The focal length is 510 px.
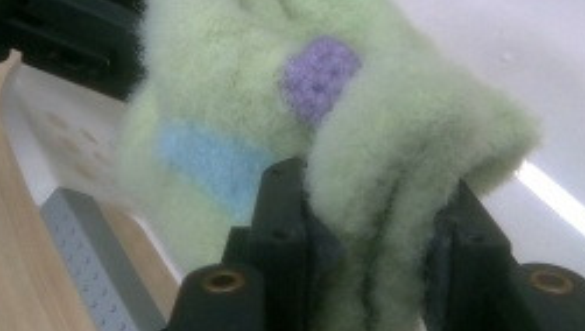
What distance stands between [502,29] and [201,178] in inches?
6.11

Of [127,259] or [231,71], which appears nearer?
[231,71]

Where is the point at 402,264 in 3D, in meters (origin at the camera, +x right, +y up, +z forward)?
(0.018, -0.016, 0.081)

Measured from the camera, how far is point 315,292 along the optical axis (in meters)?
0.082

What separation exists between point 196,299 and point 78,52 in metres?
0.091

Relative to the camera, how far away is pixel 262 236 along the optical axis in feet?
0.232

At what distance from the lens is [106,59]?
13.3 centimetres

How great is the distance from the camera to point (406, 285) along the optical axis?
3.21 inches

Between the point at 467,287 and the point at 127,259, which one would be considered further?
the point at 127,259

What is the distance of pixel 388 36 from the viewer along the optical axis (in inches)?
3.70

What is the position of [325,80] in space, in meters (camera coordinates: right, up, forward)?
(0.006, 0.015, 0.089)

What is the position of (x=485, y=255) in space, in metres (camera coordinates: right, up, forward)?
(0.027, -0.013, 0.070)

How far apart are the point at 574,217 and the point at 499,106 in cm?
10.1

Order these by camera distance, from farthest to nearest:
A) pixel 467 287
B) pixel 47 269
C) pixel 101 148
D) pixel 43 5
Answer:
pixel 47 269 > pixel 101 148 > pixel 43 5 > pixel 467 287

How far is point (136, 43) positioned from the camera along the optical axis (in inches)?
4.94

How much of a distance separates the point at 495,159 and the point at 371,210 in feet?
0.090

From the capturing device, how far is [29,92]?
0.626 ft

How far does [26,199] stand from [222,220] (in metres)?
0.224

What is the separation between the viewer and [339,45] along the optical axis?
3.65 inches

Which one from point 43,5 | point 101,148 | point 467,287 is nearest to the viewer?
point 467,287

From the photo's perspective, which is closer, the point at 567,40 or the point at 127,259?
the point at 127,259

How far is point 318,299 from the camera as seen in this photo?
0.083 meters
